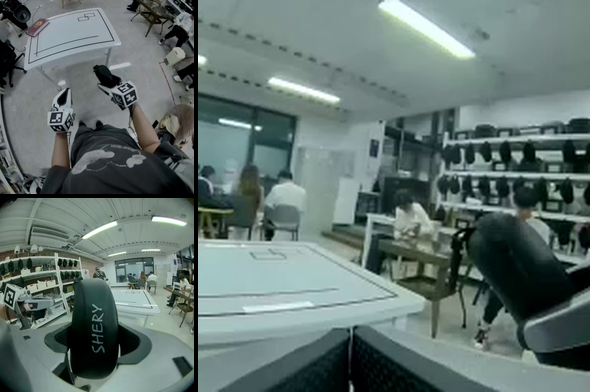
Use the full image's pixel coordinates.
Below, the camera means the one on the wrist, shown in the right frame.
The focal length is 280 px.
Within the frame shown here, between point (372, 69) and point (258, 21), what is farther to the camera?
point (372, 69)

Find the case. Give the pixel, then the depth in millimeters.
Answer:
[517,258], 206 millimeters

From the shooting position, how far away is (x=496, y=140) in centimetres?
337.2

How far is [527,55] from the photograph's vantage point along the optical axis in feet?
10.325

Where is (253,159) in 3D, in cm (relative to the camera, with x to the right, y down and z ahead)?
(-264.9, -69.0, 494.3)

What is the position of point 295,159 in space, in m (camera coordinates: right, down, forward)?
(-1.916, -0.714, 5.270)

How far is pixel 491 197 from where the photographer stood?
11.328ft

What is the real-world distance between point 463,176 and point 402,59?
5.775 ft

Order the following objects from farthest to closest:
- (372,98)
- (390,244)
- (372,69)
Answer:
(372,98) > (372,69) > (390,244)

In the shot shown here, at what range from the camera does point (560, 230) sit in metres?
2.758

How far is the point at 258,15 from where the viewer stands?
2689 mm

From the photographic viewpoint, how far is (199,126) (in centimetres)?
440.4

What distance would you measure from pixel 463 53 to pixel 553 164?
1570 millimetres

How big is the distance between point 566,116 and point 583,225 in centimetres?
235.0

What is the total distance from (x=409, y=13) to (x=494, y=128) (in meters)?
1.957

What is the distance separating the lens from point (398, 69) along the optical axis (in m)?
3.934

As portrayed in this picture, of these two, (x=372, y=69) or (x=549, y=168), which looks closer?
(x=549, y=168)

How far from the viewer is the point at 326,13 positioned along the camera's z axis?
2684mm
